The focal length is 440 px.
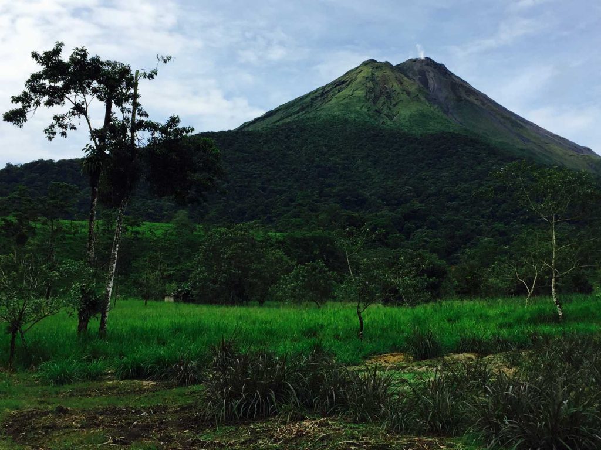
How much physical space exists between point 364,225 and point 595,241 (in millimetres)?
16634

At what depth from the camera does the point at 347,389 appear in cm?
593

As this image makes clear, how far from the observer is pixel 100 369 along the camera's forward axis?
8.96 m

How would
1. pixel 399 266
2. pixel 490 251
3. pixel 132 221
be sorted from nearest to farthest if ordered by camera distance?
pixel 399 266
pixel 132 221
pixel 490 251

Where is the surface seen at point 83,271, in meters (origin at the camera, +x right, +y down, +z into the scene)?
(-5.89, 1.26, 11.81)

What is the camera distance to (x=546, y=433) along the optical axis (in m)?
4.08

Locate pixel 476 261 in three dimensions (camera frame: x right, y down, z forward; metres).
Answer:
(19.06, 3.91, 47.31)

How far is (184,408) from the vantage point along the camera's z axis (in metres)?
6.46

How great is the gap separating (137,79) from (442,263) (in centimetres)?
3488

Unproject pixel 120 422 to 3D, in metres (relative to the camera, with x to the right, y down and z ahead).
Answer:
(-2.41, 2.65, 5.84)

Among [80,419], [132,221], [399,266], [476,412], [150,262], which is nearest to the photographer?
[476,412]

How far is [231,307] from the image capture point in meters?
25.4

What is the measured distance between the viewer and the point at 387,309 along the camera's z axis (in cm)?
1861

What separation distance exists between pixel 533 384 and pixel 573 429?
1.03 metres

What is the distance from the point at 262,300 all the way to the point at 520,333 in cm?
2244

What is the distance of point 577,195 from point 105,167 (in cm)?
1591

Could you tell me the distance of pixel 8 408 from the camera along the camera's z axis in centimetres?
654

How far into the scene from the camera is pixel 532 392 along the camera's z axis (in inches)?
187

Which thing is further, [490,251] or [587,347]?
[490,251]

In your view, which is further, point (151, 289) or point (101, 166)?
point (151, 289)

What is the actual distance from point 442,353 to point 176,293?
96.2 feet

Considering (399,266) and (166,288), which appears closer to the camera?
(399,266)

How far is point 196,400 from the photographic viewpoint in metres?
6.69
